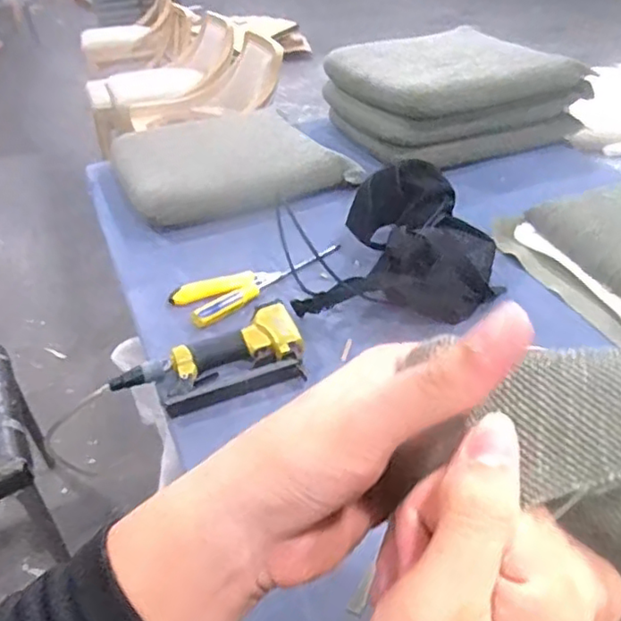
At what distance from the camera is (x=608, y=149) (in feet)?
5.938

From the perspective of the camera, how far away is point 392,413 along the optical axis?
0.210 metres

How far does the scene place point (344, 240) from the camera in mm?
1147

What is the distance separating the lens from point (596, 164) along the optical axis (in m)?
1.267

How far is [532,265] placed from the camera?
1.024 metres

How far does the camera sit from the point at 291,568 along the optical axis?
0.833 ft

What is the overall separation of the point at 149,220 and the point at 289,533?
104.7 cm

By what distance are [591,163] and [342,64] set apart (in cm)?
62.1

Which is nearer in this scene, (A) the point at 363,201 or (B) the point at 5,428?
(A) the point at 363,201

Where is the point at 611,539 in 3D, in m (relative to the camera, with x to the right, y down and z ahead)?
(0.106, 0.081, 0.221)

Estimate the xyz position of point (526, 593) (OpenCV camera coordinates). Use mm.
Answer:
(65, 85, 188)

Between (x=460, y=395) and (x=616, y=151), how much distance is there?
186.9 centimetres

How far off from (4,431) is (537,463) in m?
1.296

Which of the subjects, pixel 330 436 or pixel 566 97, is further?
pixel 566 97

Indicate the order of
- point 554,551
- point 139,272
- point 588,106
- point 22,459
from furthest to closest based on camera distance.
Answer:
point 588,106 → point 22,459 → point 139,272 → point 554,551

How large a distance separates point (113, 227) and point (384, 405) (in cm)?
114.3

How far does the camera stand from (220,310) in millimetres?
948

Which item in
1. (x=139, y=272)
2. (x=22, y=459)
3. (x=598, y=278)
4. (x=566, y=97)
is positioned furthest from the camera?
(x=566, y=97)

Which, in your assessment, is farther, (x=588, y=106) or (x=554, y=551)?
(x=588, y=106)

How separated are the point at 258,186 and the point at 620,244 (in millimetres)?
641

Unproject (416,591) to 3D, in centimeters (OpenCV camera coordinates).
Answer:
(3.3, 8.8, 19.5)

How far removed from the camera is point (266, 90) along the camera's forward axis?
7.891 ft

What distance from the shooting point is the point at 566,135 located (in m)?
1.442
